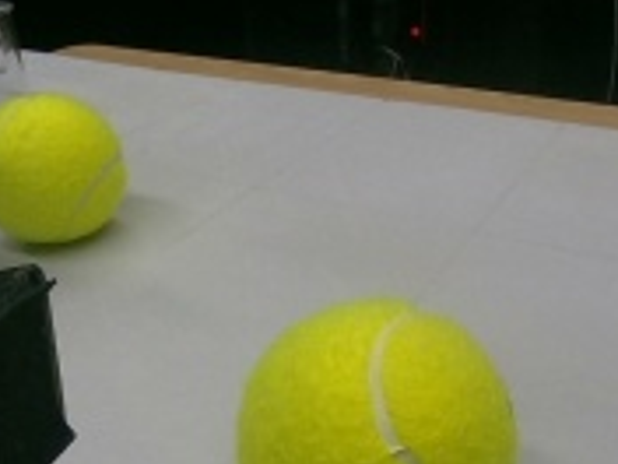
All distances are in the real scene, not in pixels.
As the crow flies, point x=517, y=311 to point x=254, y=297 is 102 millimeters.
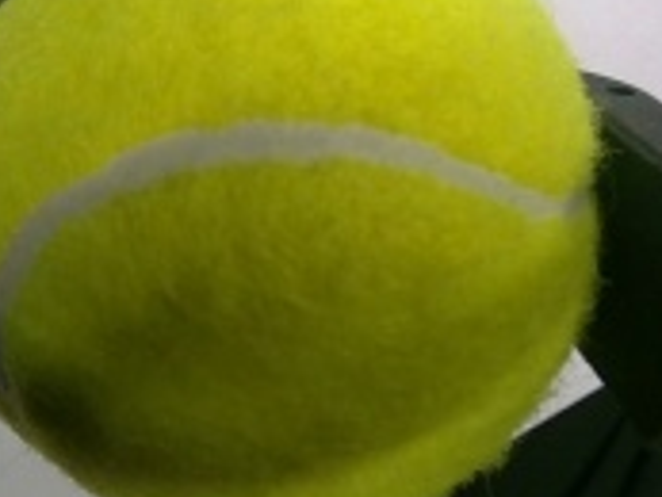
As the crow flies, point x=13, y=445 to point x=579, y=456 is 203 millimeters.
